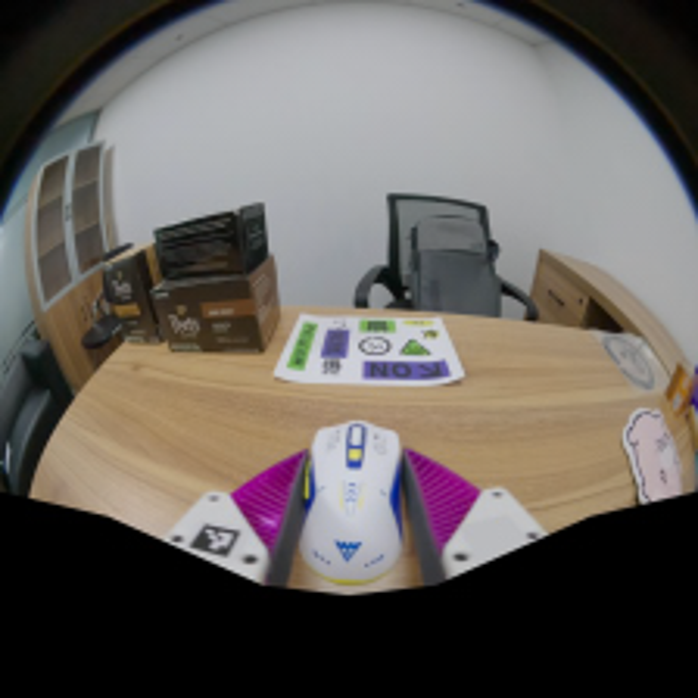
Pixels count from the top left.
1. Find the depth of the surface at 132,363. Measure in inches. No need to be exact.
12 inches
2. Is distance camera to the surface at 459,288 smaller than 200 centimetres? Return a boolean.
true
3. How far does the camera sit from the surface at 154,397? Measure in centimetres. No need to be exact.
25 centimetres
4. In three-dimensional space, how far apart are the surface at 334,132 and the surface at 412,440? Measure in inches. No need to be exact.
56 inches
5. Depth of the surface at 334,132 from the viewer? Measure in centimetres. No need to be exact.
104 centimetres
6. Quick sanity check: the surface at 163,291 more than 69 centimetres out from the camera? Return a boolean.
false
